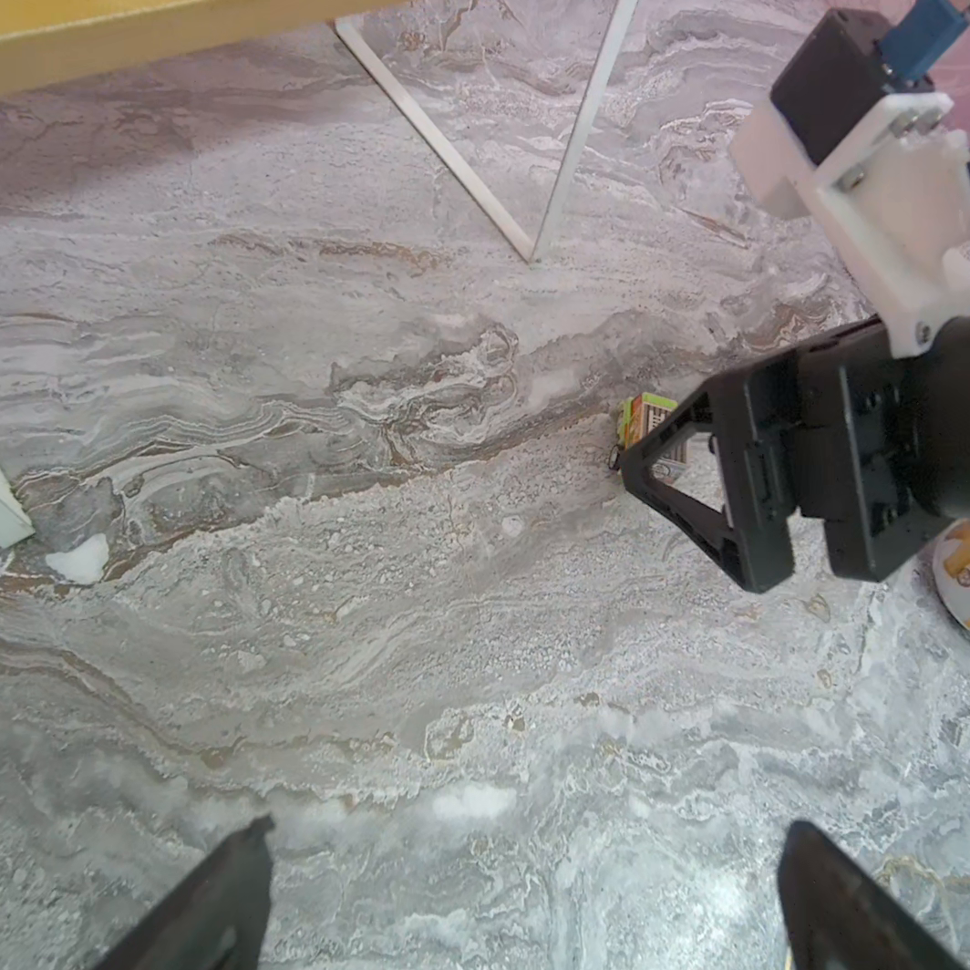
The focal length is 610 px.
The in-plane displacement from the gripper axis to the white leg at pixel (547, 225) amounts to 1.2 cm right and 6.4 cm up.
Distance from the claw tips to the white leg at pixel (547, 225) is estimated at 31.6 cm.
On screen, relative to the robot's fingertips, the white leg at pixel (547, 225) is higher.
